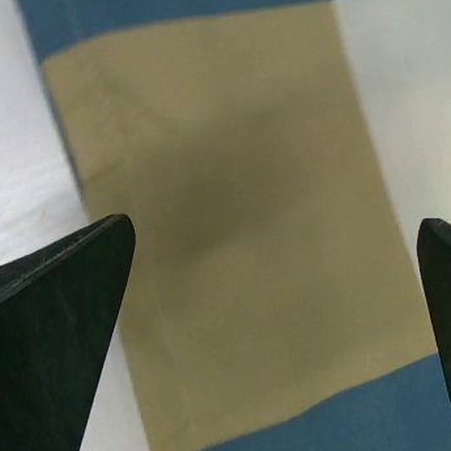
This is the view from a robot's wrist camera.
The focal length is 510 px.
Compared with the jaws, is the placemat at pixel x=313, y=109 on the left or the right? Tell me briefly.
From what I can see, right.
How far must you still advance to be level with the placemat at pixel x=313, y=109? Tell me briefly.
About 0.103 m, forward only.
